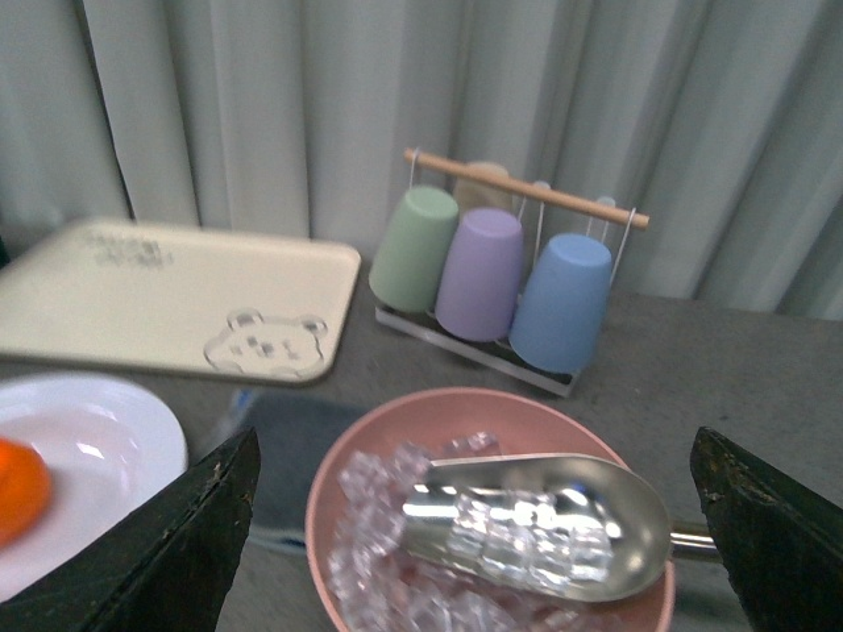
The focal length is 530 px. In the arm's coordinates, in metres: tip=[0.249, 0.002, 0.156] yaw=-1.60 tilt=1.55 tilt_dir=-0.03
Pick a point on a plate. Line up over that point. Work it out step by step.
Plate: pixel (109, 441)
Going straight down, the gripper lands: below the picture
Gap right in the picture ≈ -0.251 m
Gap up in the picture ≈ 0.235 m
Picture right, in the arm's axes = (cos(yaw), sin(yaw)) = (cos(-1.60), sin(-1.60)) = (-0.029, -1.000)
Picture up, in the arm's axes = (-sin(yaw), cos(yaw)) = (1.000, -0.029)
Move = gap right × picture right + gap up × picture up = -0.251 × (-0.029, -1.000) + 0.235 × (1.000, -0.029) = (0.242, 0.244) m
Goal = tip + move = (0.249, 0.002) + (0.242, 0.244) = (0.491, 0.246) m
Distance to move = √(0.242² + 0.244²) = 0.344 m
Already lined up (within 0.02 m)? 0.344 ≥ 0.02, so no
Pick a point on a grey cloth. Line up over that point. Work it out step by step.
Grey cloth: pixel (297, 424)
Going straight down, the gripper lands: below the picture
Gap right in the picture ≈ -0.104 m
Gap up in the picture ≈ 0.257 m
Picture right, in the arm's axes = (cos(yaw), sin(yaw)) = (cos(-1.60), sin(-1.60)) = (-0.029, -1.000)
Picture up, in the arm's axes = (-sin(yaw), cos(yaw)) = (1.000, -0.029)
Move = gap right × picture right + gap up × picture up = -0.104 × (-0.029, -1.000) + 0.257 × (1.000, -0.029) = (0.260, 0.097) m
Goal = tip + move = (0.249, 0.002) + (0.260, 0.097) = (0.509, 0.099) m
Distance to move = √(0.260² + 0.097²) = 0.278 m
Already lined up (within 0.02 m)? 0.278 ≥ 0.02, so no
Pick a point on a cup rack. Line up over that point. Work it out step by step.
Cup rack: pixel (495, 354)
Going straight down, the gripper lands: below the picture
Gap right in the picture ≈ 0.077 m
Gap up in the picture ≈ 0.373 m
Picture right, in the arm's axes = (cos(yaw), sin(yaw)) = (cos(-1.60), sin(-1.60)) = (-0.029, -1.000)
Picture up, in the arm's axes = (-sin(yaw), cos(yaw)) = (1.000, -0.029)
Move = gap right × picture right + gap up × picture up = 0.077 × (-0.029, -1.000) + 0.373 × (1.000, -0.029) = (0.371, -0.088) m
Goal = tip + move = (0.249, 0.002) + (0.371, -0.088) = (0.620, -0.086) m
Distance to move = √(0.371² + (-0.088)²) = 0.381 m
Already lined up (within 0.02 m)? 0.381 ≥ 0.02, so no
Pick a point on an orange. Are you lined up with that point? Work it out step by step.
Orange: pixel (24, 474)
Going straight down, the gripper lands: below the picture
Gap right in the picture ≈ -0.265 m
Gap up in the picture ≈ 0.167 m
Picture right, in the arm's axes = (cos(yaw), sin(yaw)) = (cos(-1.60), sin(-1.60)) = (-0.029, -1.000)
Picture up, in the arm's axes = (-sin(yaw), cos(yaw)) = (1.000, -0.029)
Move = gap right × picture right + gap up × picture up = -0.265 × (-0.029, -1.000) + 0.167 × (1.000, -0.029) = (0.175, 0.260) m
Goal = tip + move = (0.249, 0.002) + (0.175, 0.260) = (0.424, 0.262) m
Distance to move = √(0.175² + 0.260²) = 0.313 m
Lined up (within 0.02 m)? 0.313 ≥ 0.02, so no
